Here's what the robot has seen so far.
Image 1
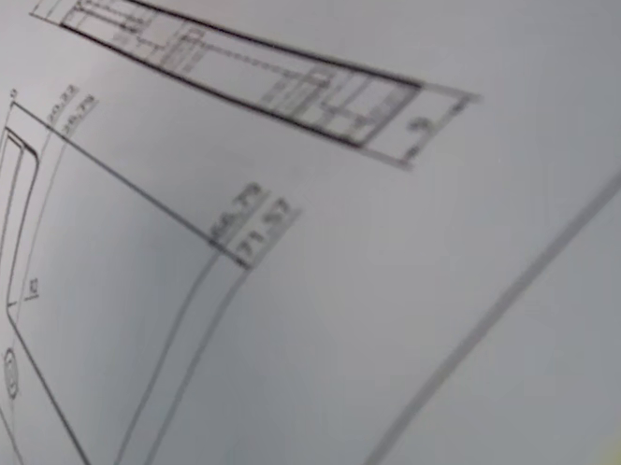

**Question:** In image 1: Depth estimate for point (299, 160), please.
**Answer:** Approximately 7.1 centimeters

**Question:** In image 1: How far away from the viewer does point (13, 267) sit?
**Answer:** Approximately 9.5 centimeters

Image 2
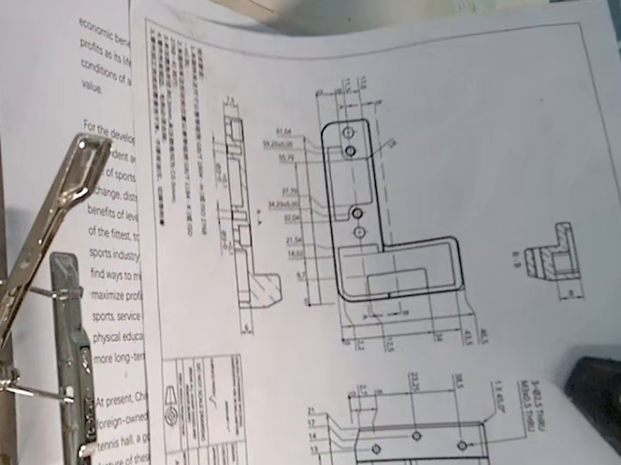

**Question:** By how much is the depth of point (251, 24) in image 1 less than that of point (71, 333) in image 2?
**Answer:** 8.5 centimeters

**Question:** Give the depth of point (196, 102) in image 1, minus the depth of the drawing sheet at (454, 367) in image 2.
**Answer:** -18.1 centimeters

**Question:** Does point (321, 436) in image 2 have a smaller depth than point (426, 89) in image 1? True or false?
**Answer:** False

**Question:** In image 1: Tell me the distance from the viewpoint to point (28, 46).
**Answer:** Approximately 10.9 centimeters

